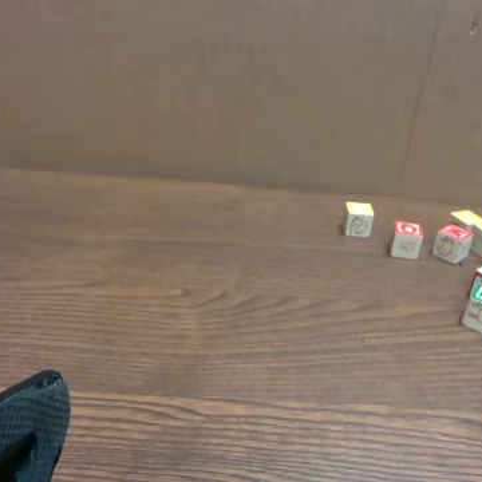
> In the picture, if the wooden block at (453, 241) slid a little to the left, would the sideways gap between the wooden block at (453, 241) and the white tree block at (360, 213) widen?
no
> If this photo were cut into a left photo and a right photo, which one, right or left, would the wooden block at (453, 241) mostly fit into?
right
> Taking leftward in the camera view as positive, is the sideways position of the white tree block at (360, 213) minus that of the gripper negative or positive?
negative
